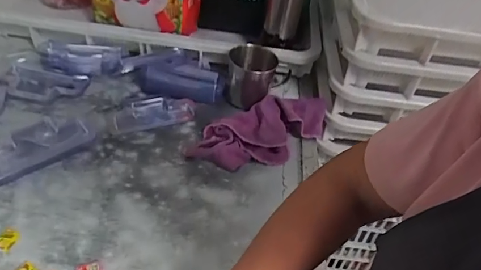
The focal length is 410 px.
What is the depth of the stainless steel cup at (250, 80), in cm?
69.1
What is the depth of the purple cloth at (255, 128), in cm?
63.1
